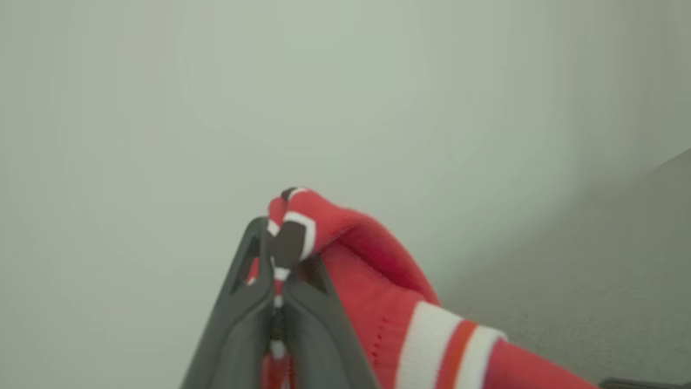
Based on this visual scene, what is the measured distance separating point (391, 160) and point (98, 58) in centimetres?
56.8

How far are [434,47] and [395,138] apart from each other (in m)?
0.21

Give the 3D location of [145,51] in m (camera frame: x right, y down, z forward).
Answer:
(-0.312, -0.225, 0.622)

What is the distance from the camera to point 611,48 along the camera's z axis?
121.4cm

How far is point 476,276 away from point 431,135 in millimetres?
340

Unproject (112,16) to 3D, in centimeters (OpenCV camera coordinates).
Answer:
(-35.3, -27.2, 59.2)

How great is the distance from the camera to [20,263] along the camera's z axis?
1.865 feet

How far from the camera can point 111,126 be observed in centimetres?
61.0

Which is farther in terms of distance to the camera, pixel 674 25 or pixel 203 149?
pixel 674 25

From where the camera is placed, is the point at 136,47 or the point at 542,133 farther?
the point at 542,133

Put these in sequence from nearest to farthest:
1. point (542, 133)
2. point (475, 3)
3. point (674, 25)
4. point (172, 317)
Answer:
point (172, 317)
point (475, 3)
point (542, 133)
point (674, 25)

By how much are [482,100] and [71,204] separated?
85.0 centimetres

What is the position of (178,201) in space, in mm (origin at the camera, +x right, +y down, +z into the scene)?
(-275, 14, 677)

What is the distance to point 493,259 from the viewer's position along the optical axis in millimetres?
1071

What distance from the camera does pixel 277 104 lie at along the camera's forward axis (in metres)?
0.74

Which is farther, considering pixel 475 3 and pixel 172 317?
pixel 475 3

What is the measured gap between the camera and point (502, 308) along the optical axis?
24.87 inches

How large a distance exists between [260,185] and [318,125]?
6.16 inches

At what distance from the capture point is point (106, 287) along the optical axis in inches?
25.02

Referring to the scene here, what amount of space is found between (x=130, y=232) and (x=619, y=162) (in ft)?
4.23

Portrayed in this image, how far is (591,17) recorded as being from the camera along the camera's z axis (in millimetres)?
1155

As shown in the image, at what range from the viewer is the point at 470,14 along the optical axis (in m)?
0.94

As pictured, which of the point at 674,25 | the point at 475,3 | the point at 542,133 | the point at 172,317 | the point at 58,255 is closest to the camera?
the point at 58,255
